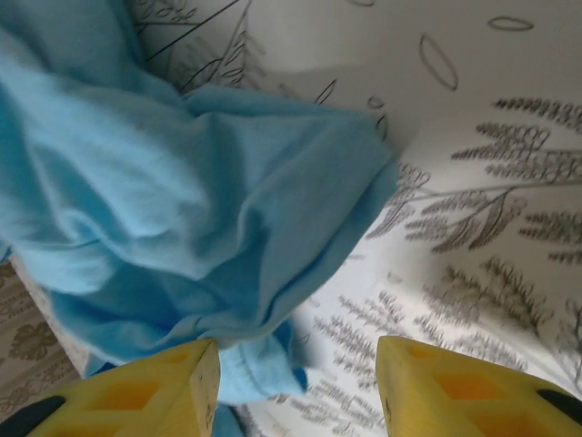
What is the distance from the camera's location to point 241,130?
0.099m

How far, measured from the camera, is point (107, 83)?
106mm

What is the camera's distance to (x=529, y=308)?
84 millimetres

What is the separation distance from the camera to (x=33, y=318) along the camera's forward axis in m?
0.595

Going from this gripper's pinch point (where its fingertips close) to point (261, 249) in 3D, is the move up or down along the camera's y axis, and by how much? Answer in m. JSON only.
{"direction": "up", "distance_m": 0.027}

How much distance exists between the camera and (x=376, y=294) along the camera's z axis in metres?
0.111

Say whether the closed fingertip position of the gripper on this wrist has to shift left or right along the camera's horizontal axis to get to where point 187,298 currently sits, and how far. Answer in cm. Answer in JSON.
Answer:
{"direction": "left", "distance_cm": 3.7}

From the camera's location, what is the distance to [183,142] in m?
0.095

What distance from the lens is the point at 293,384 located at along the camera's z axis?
0.141m

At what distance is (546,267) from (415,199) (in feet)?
0.105

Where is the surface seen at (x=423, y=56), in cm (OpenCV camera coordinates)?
(2.7, -3.4, 7.4)

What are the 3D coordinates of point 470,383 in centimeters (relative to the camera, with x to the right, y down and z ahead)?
(3.6, 3.3, 7.1)

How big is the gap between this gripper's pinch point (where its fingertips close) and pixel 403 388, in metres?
0.029

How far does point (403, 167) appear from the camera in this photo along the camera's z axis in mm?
88

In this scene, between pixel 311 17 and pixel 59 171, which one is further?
pixel 59 171

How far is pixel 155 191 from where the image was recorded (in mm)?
97

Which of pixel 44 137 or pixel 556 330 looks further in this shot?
pixel 44 137

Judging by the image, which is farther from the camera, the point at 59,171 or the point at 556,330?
the point at 59,171

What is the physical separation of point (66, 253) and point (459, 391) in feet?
0.391

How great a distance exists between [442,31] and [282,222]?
0.179 ft

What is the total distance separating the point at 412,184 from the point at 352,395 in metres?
0.097

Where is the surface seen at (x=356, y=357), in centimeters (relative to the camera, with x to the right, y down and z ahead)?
(2.3, 5.1, 13.0)

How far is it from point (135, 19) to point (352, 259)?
0.365ft

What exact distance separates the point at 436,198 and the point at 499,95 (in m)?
0.026

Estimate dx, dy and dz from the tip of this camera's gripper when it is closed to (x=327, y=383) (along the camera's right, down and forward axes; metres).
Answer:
(0.013, 0.034, 0.056)
